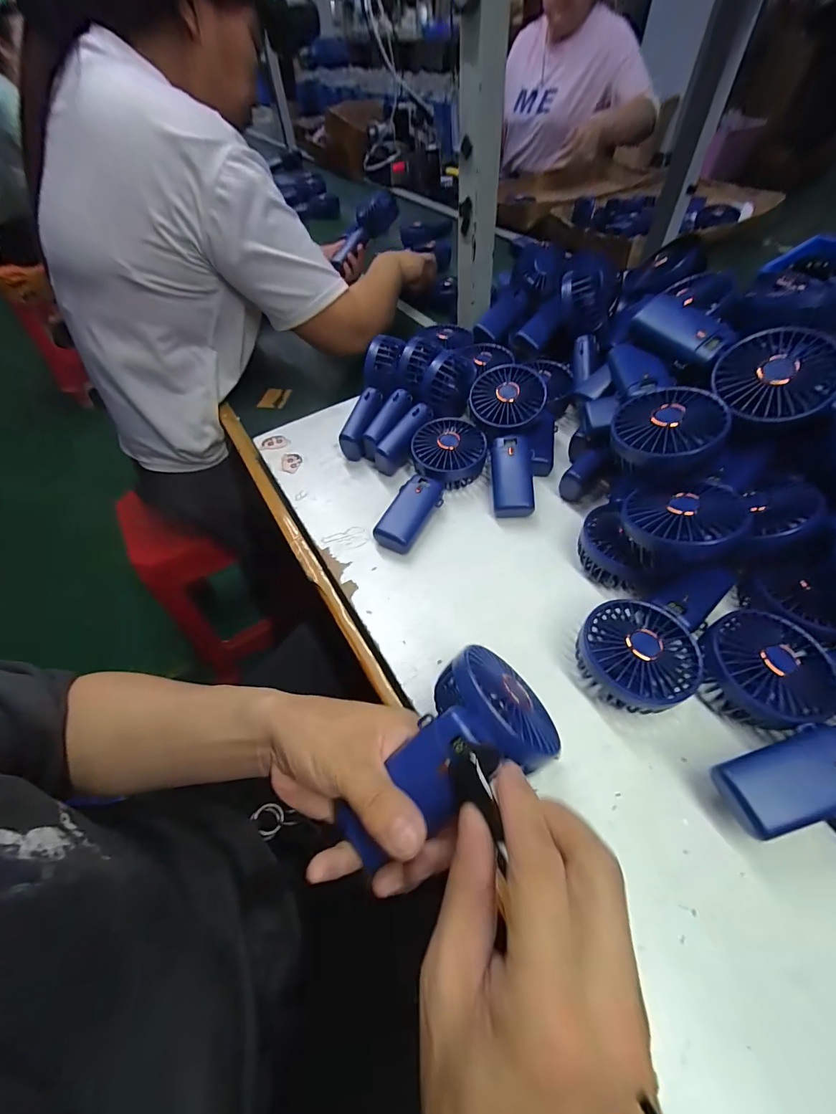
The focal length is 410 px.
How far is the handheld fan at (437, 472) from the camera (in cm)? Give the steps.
Endpoints: (461, 419), (402, 555)
Real size ≈ 16.8 cm
Size in pixels = √((461 − 402)² + (555 − 419)²) = 148 px
Distance from the camera = focal length × real size / size in pixels = 410 × 16.8 / 148 = 46.5 cm
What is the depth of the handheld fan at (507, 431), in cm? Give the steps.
Endpoints: (515, 362), (496, 517)
Real size ≈ 17.7 cm
Size in pixels = √((515 − 496)² + (517 − 362)²) = 156 px
Distance from the camera = focal length × real size / size in pixels = 410 × 17.7 / 156 = 46.5 cm
